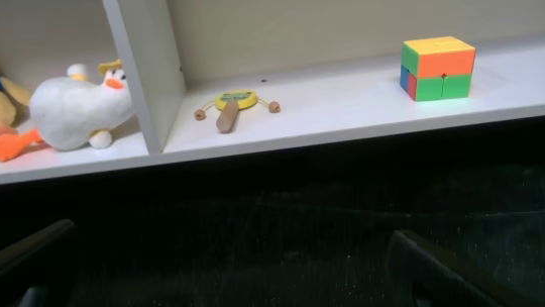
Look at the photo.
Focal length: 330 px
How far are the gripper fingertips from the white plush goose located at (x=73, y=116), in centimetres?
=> Right now, the white plush goose located at (x=73, y=116) is 28.8 cm from the gripper tips.
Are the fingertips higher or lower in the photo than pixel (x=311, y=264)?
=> The fingertips are higher in the photo.
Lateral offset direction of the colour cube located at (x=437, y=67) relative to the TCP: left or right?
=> To grasp the colour cube located at (x=437, y=67), the jaws have to slide right.
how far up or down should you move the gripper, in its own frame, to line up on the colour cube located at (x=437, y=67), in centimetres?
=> The TCP, moving up or down in gripper coordinates to center on the colour cube located at (x=437, y=67), needs to go 2.7 cm down.
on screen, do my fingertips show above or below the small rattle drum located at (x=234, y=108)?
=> In the picture, the fingertips are below the small rattle drum located at (x=234, y=108).
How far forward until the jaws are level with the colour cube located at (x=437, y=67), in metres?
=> Ignoring sideways offset, the colour cube located at (x=437, y=67) is ahead of the fingertips along the tool axis by 0.245 m.
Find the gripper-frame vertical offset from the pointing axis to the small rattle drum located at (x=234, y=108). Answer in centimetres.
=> For the arm to point straight at the small rattle drum located at (x=234, y=108), its up/down shift in the end effector's frame is 8.5 cm down.
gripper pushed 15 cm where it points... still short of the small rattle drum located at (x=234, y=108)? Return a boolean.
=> true
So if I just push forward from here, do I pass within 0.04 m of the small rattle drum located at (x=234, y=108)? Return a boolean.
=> false
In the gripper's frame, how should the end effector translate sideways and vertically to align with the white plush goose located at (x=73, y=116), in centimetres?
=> In the end effector's frame, pointing the fingers straight at the white plush goose located at (x=73, y=116) calls for a shift of 17.0 cm left and 7.3 cm down.
